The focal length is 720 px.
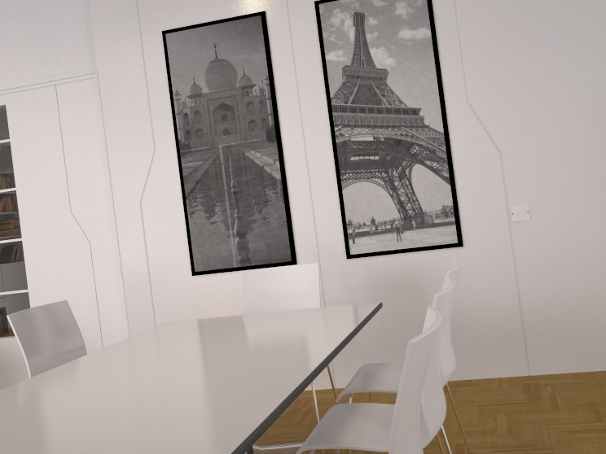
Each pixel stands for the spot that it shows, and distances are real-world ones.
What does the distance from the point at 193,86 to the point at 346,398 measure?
2.40m

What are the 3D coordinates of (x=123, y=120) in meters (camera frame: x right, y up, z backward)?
(-1.32, 0.79, -5.31)

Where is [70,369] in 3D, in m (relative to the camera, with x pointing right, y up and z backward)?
(-0.92, -0.57, -2.92)

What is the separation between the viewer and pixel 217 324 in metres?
3.68

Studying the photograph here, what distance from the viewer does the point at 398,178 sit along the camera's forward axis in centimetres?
480

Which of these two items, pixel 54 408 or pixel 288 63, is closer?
pixel 54 408

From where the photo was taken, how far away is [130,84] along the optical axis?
5.28 m

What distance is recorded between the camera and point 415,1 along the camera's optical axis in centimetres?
471

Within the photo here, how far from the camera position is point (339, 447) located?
2.32 meters

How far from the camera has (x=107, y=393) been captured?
7.84 ft

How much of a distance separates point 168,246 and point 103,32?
165cm

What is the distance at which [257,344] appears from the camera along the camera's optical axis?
2936 mm

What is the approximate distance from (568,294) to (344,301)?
1454 millimetres

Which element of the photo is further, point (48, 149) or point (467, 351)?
point (48, 149)

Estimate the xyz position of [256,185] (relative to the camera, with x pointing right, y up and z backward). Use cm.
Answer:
(-32, 29, -506)

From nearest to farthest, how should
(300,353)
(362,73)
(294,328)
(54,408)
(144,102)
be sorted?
(54,408)
(300,353)
(294,328)
(362,73)
(144,102)

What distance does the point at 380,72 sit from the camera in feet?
15.7

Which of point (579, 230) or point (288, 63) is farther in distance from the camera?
point (288, 63)

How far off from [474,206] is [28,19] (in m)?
3.72

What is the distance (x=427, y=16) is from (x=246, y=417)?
3519 millimetres

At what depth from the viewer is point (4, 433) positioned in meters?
2.05

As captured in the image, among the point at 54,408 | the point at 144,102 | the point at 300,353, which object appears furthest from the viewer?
the point at 144,102

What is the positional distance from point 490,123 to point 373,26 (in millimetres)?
1015
